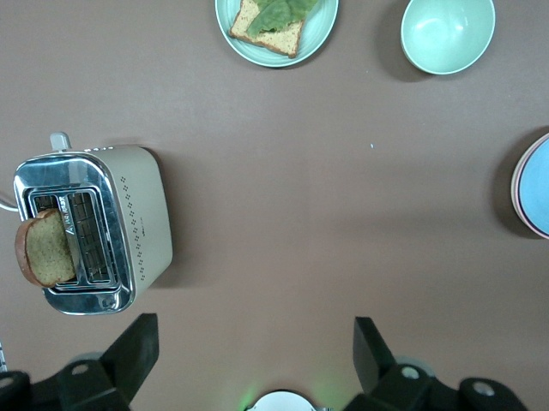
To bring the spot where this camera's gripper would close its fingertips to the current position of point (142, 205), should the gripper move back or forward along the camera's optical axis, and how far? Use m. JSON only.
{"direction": "forward", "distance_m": 0.377}

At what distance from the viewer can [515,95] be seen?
54.9cm

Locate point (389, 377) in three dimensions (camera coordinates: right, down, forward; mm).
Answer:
(36, 55, 107)

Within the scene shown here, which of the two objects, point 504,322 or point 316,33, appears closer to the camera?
point 316,33

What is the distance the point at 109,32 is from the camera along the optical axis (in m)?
0.580

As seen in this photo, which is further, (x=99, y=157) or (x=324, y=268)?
(x=324, y=268)

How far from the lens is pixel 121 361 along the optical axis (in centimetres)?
11.7

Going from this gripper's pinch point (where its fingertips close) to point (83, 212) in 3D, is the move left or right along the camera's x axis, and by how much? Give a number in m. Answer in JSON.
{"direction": "left", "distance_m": 0.274}

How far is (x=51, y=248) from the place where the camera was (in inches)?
18.99

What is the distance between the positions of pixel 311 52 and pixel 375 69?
0.112 meters

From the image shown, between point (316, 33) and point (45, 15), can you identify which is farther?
point (45, 15)

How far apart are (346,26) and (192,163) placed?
35.8cm

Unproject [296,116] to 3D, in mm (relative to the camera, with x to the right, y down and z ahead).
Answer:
(34, -165, 588)

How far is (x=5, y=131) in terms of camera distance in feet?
2.090

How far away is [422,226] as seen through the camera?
613 millimetres

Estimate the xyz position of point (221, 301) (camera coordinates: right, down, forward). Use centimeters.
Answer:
(-11.4, 19.1, 68.4)

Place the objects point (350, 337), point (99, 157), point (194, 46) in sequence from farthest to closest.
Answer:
point (350, 337), point (194, 46), point (99, 157)

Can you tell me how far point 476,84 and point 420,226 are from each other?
0.258 metres

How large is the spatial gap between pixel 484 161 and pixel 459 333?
341 mm

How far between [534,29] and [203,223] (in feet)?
2.118

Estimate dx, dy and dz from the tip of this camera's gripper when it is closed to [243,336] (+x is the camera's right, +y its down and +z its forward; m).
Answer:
(-0.061, 0.205, 0.534)

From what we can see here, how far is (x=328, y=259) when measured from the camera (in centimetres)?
64.3

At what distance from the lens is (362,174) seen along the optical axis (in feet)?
1.972

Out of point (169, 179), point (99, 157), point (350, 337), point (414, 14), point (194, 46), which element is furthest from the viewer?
point (350, 337)

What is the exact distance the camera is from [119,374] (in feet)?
0.382

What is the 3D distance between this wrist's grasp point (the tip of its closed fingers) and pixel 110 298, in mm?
436

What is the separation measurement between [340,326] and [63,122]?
66.9cm
